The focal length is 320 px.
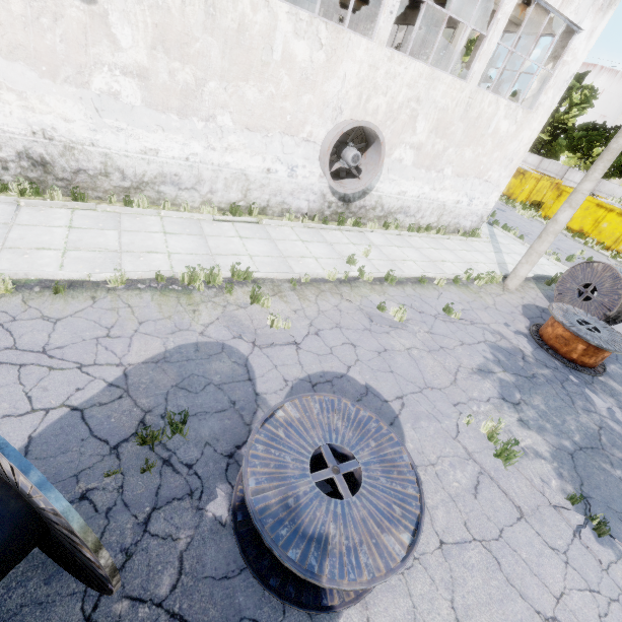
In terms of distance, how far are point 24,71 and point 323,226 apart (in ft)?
27.1

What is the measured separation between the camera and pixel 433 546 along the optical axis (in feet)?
13.8

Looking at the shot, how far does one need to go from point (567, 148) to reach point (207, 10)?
3825 cm

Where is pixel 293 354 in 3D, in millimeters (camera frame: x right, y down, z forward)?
(-330, 830, 6202)

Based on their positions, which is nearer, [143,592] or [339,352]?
[143,592]

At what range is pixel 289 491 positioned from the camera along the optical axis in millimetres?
3362

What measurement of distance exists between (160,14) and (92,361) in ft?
24.7

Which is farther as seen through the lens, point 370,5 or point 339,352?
point 370,5

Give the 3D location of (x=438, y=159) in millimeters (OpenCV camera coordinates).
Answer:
(4960, -5871, 12543)

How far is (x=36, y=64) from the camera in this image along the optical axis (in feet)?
22.0

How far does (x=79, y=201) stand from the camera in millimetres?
8206

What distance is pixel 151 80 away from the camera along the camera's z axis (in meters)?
7.63

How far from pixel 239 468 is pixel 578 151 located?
42728 millimetres

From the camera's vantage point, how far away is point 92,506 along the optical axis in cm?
353

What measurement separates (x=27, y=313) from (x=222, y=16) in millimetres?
7613

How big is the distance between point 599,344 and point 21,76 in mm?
14598

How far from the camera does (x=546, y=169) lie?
32.2 meters

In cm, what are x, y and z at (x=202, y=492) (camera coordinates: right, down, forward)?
(-131, 219, 394)

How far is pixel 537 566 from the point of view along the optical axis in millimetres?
4360

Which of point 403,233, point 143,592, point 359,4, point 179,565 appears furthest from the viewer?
point 359,4

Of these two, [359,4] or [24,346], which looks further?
[359,4]

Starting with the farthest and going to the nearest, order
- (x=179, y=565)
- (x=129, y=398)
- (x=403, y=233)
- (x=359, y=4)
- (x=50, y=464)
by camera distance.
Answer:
(x=359, y=4), (x=403, y=233), (x=129, y=398), (x=50, y=464), (x=179, y=565)

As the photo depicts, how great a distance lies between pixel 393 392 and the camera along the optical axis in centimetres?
615
